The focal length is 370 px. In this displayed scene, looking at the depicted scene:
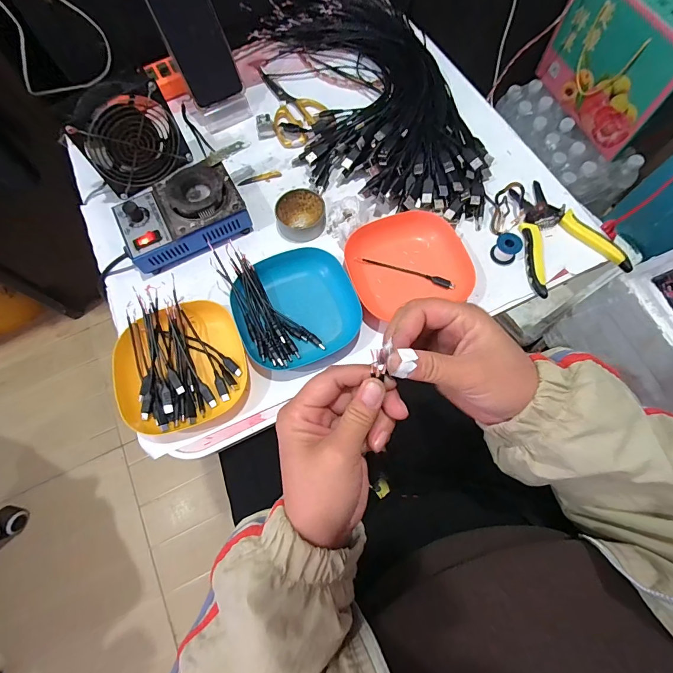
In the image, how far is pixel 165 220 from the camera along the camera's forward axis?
1.493 ft

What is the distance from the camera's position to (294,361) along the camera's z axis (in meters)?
0.42

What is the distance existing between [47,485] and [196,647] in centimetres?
87.4

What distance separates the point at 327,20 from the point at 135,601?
1.18 m

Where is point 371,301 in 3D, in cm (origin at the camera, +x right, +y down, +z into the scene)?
(4.1, -4.1, 44.5)

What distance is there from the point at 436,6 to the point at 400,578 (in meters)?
0.88

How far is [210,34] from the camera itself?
0.51 metres

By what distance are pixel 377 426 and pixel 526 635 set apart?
5.44 inches

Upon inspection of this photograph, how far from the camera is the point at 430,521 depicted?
37.4 cm

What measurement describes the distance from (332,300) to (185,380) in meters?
0.19

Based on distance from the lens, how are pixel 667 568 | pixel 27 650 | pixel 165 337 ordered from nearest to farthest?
pixel 667 568, pixel 165 337, pixel 27 650

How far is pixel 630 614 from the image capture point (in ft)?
0.64

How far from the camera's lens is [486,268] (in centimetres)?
46.0

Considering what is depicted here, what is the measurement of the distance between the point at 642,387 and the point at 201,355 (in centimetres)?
59.6

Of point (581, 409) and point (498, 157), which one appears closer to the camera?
point (581, 409)

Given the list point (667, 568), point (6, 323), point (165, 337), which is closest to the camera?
point (667, 568)

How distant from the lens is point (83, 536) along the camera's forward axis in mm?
846

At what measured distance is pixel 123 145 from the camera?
0.47 meters

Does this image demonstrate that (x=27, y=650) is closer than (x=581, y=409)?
No

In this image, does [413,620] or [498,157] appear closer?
[413,620]

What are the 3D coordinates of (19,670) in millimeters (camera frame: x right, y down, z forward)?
(-632, 666, 740)

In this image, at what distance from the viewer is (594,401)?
0.785ft

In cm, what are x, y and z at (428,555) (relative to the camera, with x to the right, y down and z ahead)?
(7.9, 18.8, 31.8)
